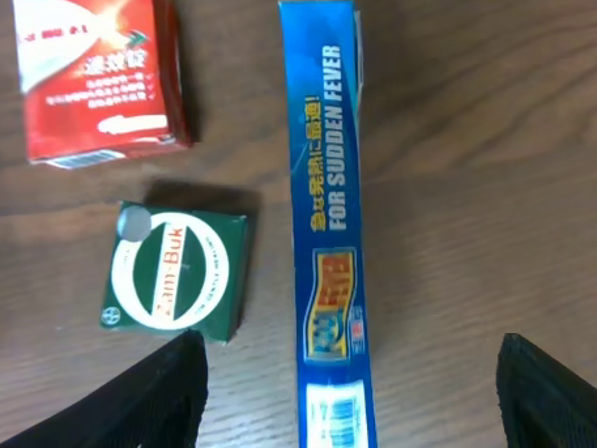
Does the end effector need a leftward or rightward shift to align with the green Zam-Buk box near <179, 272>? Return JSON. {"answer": "left"}
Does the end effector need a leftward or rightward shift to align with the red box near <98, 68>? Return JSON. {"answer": "left"}
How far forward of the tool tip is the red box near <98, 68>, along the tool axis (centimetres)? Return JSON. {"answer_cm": 13.7}
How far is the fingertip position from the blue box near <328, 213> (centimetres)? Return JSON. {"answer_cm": 4.9}
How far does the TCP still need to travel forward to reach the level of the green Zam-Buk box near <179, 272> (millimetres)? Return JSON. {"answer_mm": 99}
